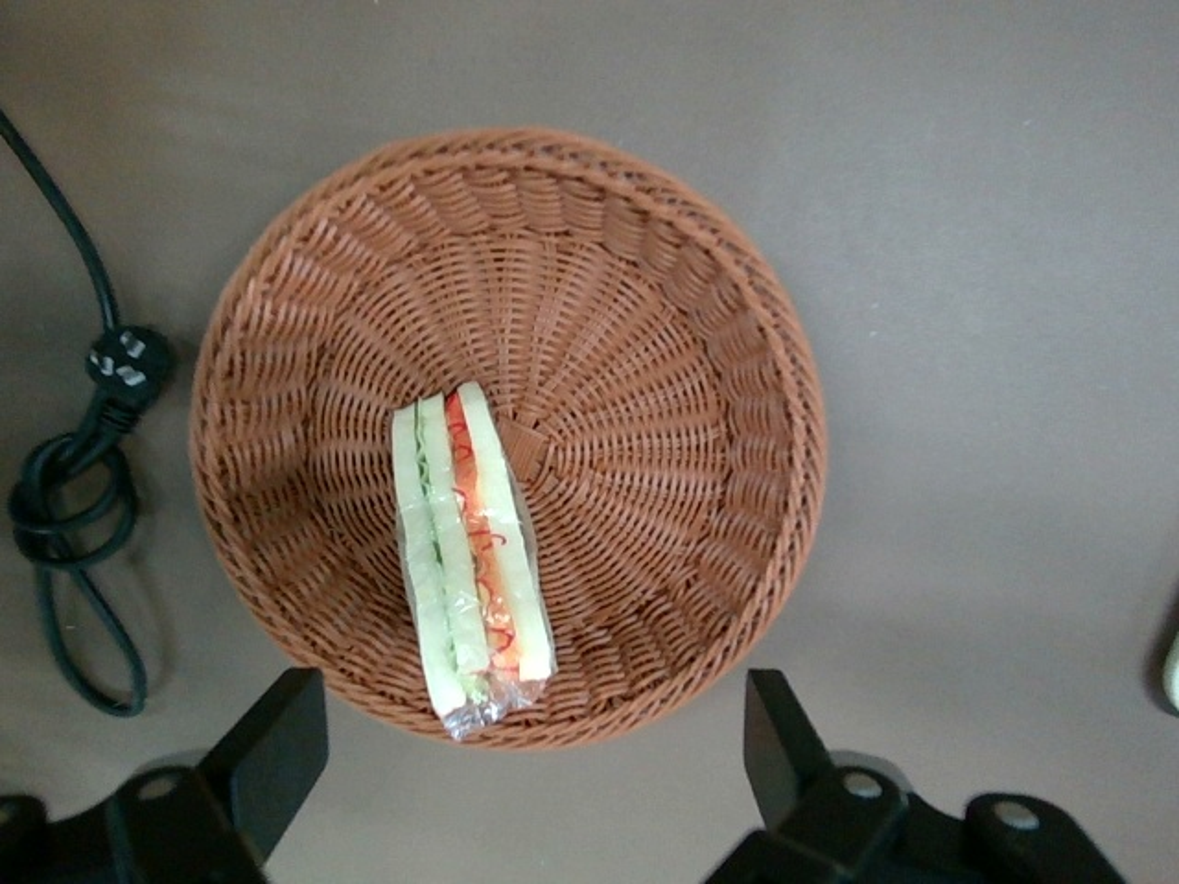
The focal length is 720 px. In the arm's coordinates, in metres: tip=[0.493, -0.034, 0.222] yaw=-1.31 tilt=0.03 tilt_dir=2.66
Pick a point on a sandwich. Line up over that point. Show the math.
Sandwich: at (470, 555)
Spot straight below the gripper: (576, 477)
Gap right in the image: about -0.041 m
Gap up in the image: about -0.015 m
Image right, in the arm's axes = (cos(yaw), sin(yaw)) = (cos(-1.31), sin(-1.31)) = (0.258, -0.966)
Image up, in the arm's axes = (-sin(yaw), cos(yaw)) = (0.966, 0.258)
Move = gap right * image right + gap up * image up = -0.041 * (0.258, -0.966) + (-0.015) * (0.966, 0.258) = (-0.025, 0.036) m
Goal = tip + move = (0.493, -0.034) + (-0.025, 0.036) = (0.468, 0.002) m
Length of the move = sqrt((-0.025)^2 + 0.036^2) = 0.044 m
Already lined up (within 0.02 m)? 0.044 >= 0.02, so no
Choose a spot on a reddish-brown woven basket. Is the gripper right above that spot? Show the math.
Reddish-brown woven basket: at (684, 367)
Spot straight below the gripper: (576, 477)
Gap right in the image: about 0.055 m
Gap up in the image: about 0.055 m
Image right, in the arm's axes = (cos(yaw), sin(yaw)) = (cos(-1.31), sin(-1.31)) = (0.258, -0.966)
Image up, in the arm's axes = (-sin(yaw), cos(yaw)) = (0.966, 0.258)
Move = gap right * image right + gap up * image up = 0.055 * (0.258, -0.966) + 0.055 * (0.966, 0.258) = (0.067, -0.039) m
Goal = tip + move = (0.493, -0.034) + (0.067, -0.039) = (0.560, -0.073) m
Length of the move = sqrt(0.067^2 + (-0.039)^2) = 0.078 m
Lined up (within 0.02 m)? 0.078 >= 0.02, so no
